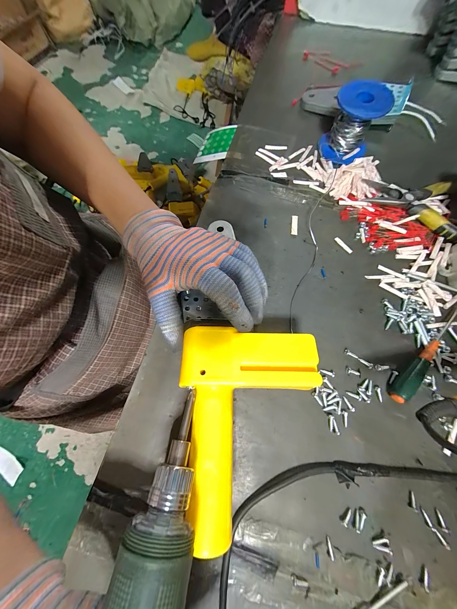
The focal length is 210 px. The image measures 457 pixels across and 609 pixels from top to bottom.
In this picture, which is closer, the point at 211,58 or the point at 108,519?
the point at 108,519

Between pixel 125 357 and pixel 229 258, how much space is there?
0.782 ft

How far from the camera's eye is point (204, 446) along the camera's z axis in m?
0.15

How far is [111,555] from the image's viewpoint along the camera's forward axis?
6.86 inches

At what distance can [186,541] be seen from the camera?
111mm

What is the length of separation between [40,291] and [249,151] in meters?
0.31

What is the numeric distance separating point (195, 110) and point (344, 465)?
77.70 inches

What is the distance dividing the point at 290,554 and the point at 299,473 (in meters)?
0.06

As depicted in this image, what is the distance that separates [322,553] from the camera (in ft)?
0.57

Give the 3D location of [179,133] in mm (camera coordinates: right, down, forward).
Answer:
(-335, -1166, 1426)

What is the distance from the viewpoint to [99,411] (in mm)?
335

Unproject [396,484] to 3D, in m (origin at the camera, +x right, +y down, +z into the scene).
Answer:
(0.150, 0.161, 0.187)

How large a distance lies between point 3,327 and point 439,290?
16.43 inches

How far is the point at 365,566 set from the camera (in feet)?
0.56

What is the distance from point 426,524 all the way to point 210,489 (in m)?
0.20

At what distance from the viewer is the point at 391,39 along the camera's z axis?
40.8cm

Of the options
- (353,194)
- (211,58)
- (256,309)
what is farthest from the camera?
(211,58)

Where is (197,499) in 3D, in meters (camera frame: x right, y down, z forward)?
(-0.020, 0.124, 0.133)

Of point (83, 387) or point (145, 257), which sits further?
point (83, 387)

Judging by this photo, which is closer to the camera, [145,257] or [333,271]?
[145,257]

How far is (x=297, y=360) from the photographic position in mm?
167

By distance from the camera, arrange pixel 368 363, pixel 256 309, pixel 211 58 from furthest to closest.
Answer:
pixel 211 58 > pixel 368 363 > pixel 256 309

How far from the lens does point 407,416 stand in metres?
0.20
